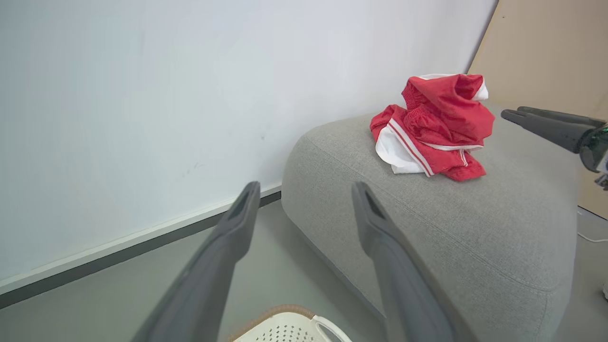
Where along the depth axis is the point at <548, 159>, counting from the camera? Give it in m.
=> 0.525
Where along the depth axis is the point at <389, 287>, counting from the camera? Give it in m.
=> 0.069
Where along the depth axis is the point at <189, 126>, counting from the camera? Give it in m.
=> 0.490
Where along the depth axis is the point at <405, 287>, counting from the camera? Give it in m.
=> 0.063
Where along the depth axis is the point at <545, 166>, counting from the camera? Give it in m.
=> 0.490
